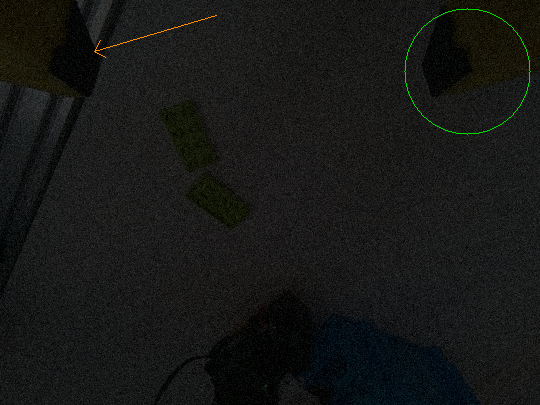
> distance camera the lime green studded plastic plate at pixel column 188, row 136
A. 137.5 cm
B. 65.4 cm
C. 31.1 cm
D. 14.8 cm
C. 31.1 cm
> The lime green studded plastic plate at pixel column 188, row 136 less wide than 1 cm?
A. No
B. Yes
A. No
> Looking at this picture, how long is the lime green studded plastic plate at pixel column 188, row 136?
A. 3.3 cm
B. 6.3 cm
B. 6.3 cm
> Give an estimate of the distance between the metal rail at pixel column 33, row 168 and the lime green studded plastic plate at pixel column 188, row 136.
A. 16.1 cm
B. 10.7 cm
A. 16.1 cm
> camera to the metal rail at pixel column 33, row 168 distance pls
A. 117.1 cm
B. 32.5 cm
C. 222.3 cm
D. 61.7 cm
B. 32.5 cm
